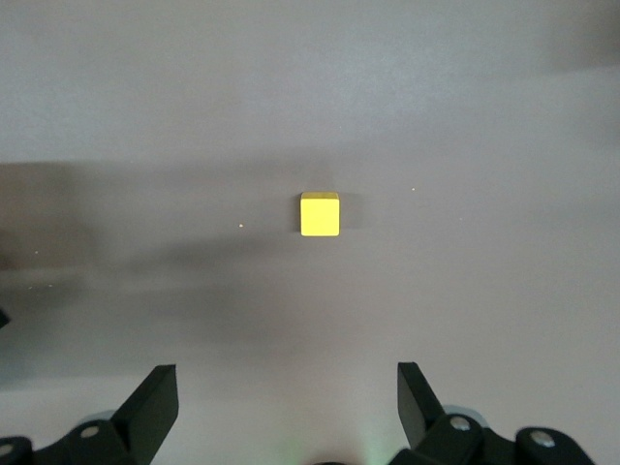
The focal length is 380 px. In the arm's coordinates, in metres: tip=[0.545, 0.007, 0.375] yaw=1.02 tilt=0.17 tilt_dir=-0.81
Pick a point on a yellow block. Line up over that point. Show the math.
Yellow block: pixel (320, 205)
Where the gripper would land: (312, 208)
Offset right in the image ≈ 0.011 m
Offset up in the image ≈ 0.003 m
Image right, in the arm's axes = (cos(yaw), sin(yaw)) = (cos(1.02), sin(1.02)) = (0.523, 0.852)
Image up, in the arm's axes = (-sin(yaw), cos(yaw)) = (-0.852, 0.523)
Move = offset right × image right + offset up × image up = 0.011 × (0.523, 0.852) + 0.003 × (-0.852, 0.523) = (0.003, 0.011) m
Goal = tip + move = (0.545, 0.007) + (0.003, 0.011) = (0.548, 0.018) m
Length of the move = √(0.003² + 0.011²) = 0.011 m
Lined up before the move (within 0.02 m)? 0.011 < 0.02, so yes
